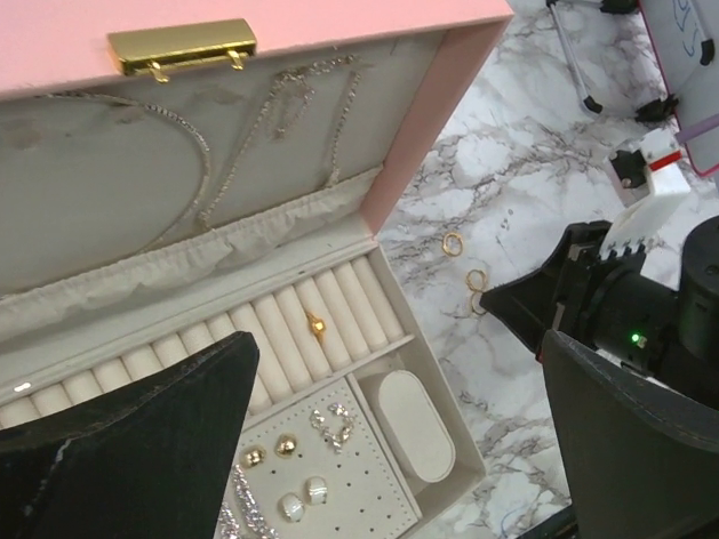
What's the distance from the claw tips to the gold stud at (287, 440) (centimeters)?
Roughly 15.2 cm
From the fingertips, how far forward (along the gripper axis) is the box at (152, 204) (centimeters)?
Roughly 6.4 cm
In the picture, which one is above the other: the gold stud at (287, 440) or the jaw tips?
The jaw tips
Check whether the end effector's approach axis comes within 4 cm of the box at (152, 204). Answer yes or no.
No
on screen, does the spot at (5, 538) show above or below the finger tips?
Below
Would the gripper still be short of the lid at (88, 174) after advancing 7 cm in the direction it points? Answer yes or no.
No
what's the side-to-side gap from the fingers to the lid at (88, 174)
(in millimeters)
Left by 99 mm
